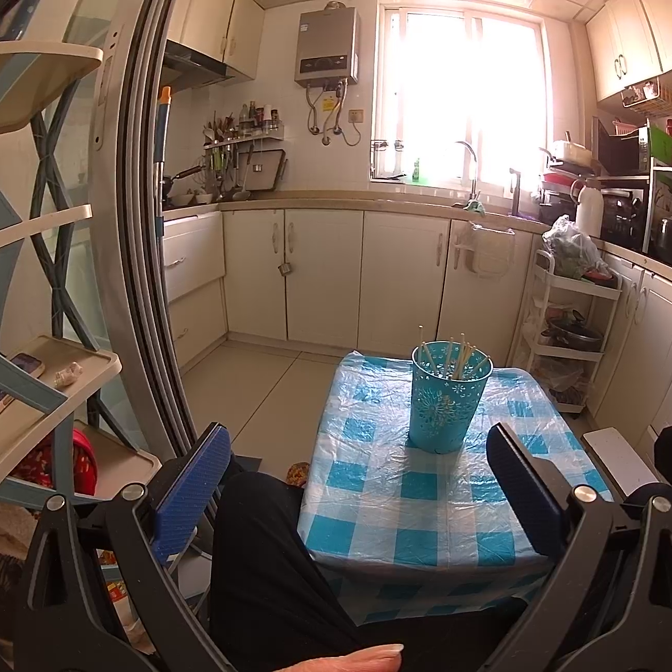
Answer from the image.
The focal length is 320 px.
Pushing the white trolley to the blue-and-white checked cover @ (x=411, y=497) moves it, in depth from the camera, closer
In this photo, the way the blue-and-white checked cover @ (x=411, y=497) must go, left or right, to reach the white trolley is right.
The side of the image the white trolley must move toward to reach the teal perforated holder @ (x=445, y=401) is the left.
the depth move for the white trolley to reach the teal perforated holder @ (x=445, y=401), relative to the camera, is closer
